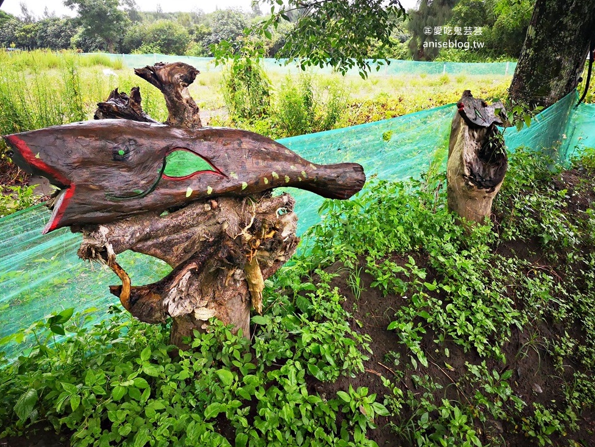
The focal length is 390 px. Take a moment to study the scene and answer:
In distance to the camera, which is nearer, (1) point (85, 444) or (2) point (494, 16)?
(1) point (85, 444)

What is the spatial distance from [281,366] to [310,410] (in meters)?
0.30

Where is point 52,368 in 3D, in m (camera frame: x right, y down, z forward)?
(-1.14, 0.67, 1.81)

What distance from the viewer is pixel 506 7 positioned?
7017mm

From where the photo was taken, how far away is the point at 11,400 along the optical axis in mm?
1711

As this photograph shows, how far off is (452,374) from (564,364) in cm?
103

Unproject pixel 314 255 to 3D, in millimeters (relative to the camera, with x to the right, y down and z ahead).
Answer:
(128, 240, 2903)

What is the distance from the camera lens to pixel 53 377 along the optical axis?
1.69m

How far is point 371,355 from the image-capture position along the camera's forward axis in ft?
7.71

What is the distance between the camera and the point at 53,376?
1.69 m

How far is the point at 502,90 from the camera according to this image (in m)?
9.72

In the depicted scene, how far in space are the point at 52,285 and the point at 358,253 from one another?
2.02 meters

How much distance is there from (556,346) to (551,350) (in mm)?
57

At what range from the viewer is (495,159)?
11.1 ft

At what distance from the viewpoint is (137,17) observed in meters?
10.0

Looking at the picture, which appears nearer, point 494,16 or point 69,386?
point 69,386

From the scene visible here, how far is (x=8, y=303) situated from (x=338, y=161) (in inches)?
103

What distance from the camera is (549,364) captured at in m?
2.77

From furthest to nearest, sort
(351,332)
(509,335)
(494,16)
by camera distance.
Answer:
(494,16)
(509,335)
(351,332)

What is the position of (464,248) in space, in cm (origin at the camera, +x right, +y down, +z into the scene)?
(143, 21, 336)

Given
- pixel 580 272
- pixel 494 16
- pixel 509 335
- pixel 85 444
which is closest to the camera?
pixel 85 444

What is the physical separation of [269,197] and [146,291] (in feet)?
2.39

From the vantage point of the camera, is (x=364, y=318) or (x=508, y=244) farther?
(x=508, y=244)
